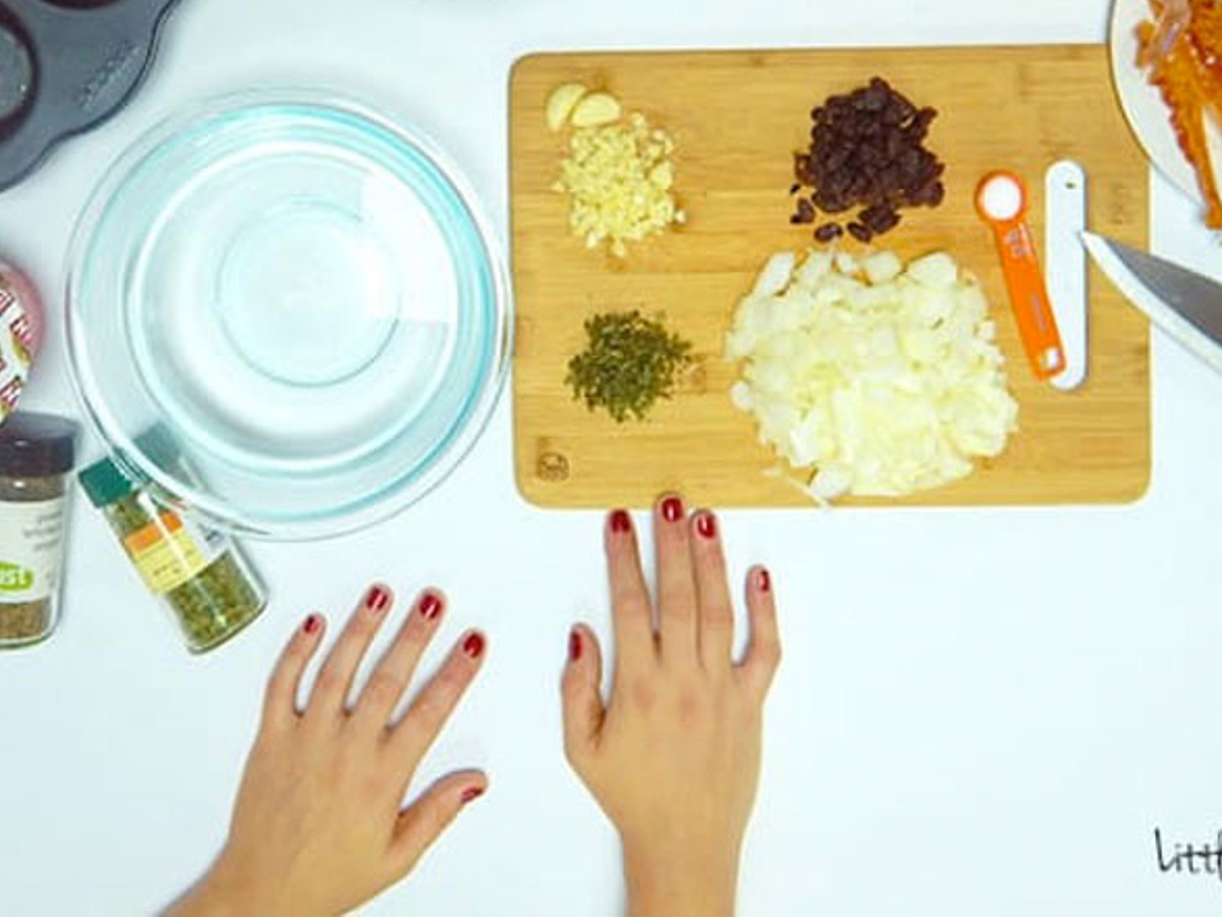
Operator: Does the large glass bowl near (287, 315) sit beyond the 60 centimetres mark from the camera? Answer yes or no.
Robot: Yes
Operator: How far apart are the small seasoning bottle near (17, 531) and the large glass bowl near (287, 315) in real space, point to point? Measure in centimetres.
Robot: 17 centimetres
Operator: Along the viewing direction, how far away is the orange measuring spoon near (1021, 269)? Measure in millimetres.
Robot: 1310 millimetres
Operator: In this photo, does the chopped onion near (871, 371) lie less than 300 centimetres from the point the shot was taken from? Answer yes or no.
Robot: Yes
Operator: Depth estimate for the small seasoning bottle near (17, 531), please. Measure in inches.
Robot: 51 inches
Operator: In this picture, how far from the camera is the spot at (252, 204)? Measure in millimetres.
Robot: 1335 millimetres
